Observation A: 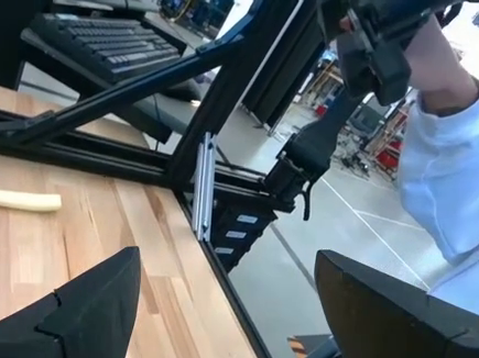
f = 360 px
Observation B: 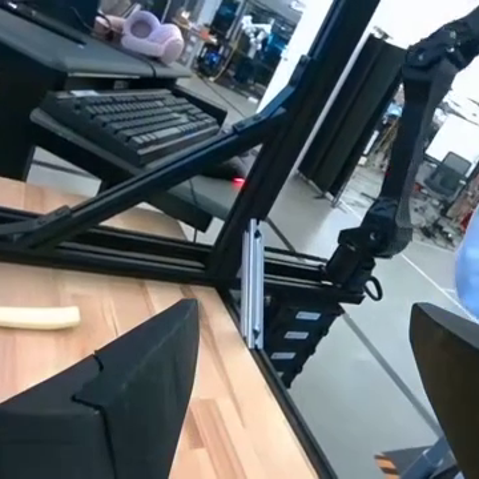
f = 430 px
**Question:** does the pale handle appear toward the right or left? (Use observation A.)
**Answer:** Left.

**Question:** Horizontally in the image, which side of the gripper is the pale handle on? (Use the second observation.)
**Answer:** Left.

